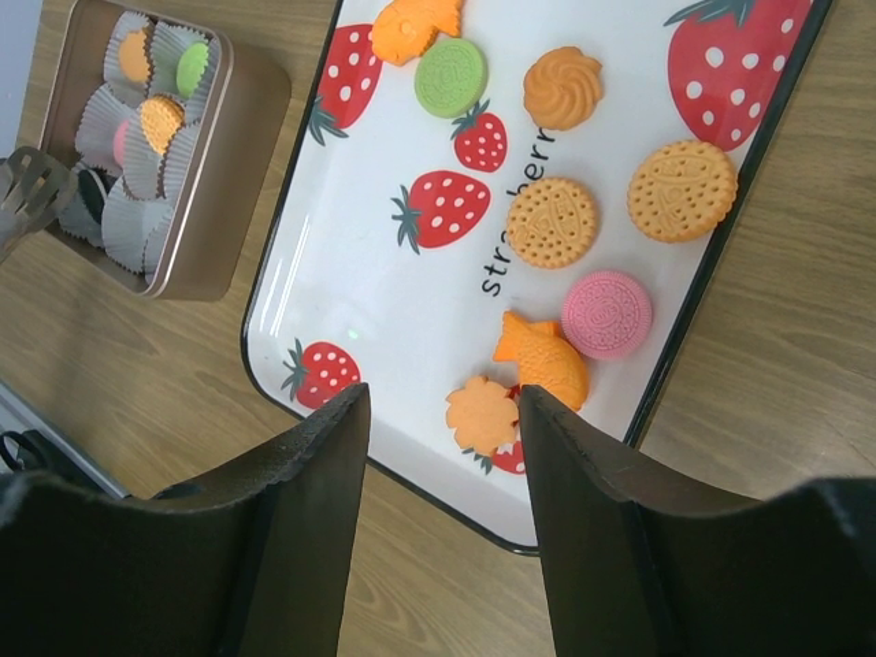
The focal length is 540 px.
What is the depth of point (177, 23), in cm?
37.0
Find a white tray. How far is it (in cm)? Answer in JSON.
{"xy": [370, 274], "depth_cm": 34.1}
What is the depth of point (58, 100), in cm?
41.7
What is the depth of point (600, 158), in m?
0.27
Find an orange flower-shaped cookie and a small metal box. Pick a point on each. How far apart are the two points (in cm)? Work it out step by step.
Orange flower-shaped cookie: at (483, 415), depth ≈ 28.9 cm
Small metal box: at (233, 178), depth ≈ 36.4 cm
Gap in the image plane ≈ 22.3 cm
Depth gap = 36.4 − 28.9 = 7.5 cm
Straight-line distance = √(gap in the image plane² + depth gap²) = √(22.3² + 7.5²) = 23.5 cm
